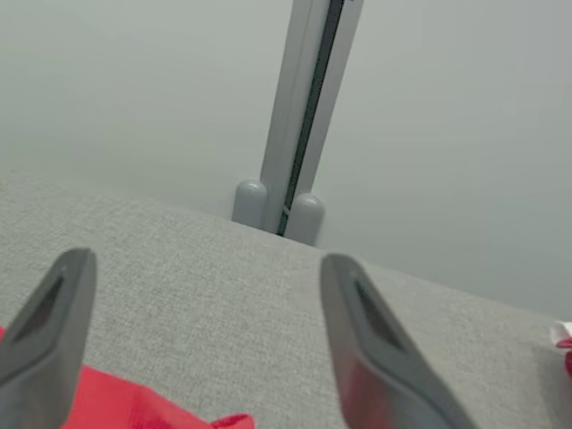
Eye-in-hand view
the spot at pixel 287,203 vs the spot at pixel 206,396, which is further away
spot at pixel 287,203
what is distance of the spot at pixel 387,114 to the camera
Give it in centimeters.
60.6
The spot at pixel 387,114 to the spot at pixel 39,259, how far, in centimeters?
39.9
Depth to the spot at pixel 388,195, please. Give it in centimeters.
65.2
